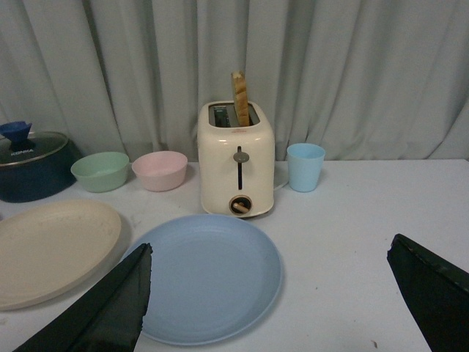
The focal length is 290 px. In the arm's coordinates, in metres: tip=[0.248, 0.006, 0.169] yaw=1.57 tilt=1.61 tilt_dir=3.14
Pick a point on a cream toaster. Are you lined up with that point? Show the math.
Cream toaster: at (236, 169)
Going straight down, the gripper lands: below the picture
Offset right in the picture ~ -0.008 m
Offset up in the picture ~ 0.348 m
Picture right, in the arm's axes = (cos(yaw), sin(yaw)) = (cos(1.57), sin(1.57)) = (0.001, 1.000)
Picture up, in the arm's axes = (-sin(yaw), cos(yaw)) = (-1.000, 0.001)
Move = offset right * picture right + offset up * picture up = -0.008 * (0.001, 1.000) + 0.348 * (-1.000, 0.001) = (-0.348, -0.008) m
New position = tip + move = (0.248, 0.006) + (-0.348, -0.008) = (-0.100, -0.002) m
Length of the move = sqrt((-0.348)**2 + (-0.008)**2) = 0.348 m
Lined up (within 0.02 m)? 0.348 >= 0.02, so no
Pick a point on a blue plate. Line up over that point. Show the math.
Blue plate: at (209, 275)
Going straight down, the gripper lands: below the picture
Offset right in the picture ~ -0.049 m
Offset up in the picture ~ 0.230 m
Picture right, in the arm's axes = (cos(yaw), sin(yaw)) = (cos(1.57), sin(1.57)) = (0.001, 1.000)
Picture up, in the arm's axes = (-sin(yaw), cos(yaw)) = (-1.000, 0.001)
Move = offset right * picture right + offset up * picture up = -0.049 * (0.001, 1.000) + 0.230 * (-1.000, 0.001) = (-0.230, -0.049) m
New position = tip + move = (0.248, 0.006) + (-0.230, -0.049) = (0.018, -0.043) m
Length of the move = sqrt((-0.230)**2 + (-0.049)**2) = 0.235 m
Lined up already (within 0.02 m)? 0.235 >= 0.02, so no
